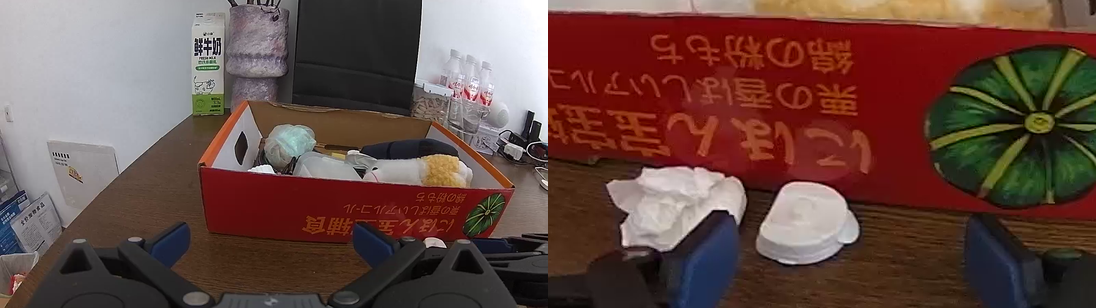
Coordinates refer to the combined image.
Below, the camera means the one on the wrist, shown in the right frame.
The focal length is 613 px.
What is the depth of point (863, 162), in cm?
17.6
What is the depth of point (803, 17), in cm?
14.9
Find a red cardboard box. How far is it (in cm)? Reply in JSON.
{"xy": [769, 110], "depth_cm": 17.1}
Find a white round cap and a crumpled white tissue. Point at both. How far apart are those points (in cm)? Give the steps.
White round cap: at (806, 223), depth ≈ 17.4 cm
Crumpled white tissue: at (674, 199), depth ≈ 16.9 cm
Gap across the image ≈ 3.9 cm
Depth gap = 17.4 - 16.9 = 0.5 cm
Distance = √(gap across the image² + depth gap²) = √(3.9² + 0.5²) = 3.9 cm
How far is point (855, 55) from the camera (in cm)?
15.3
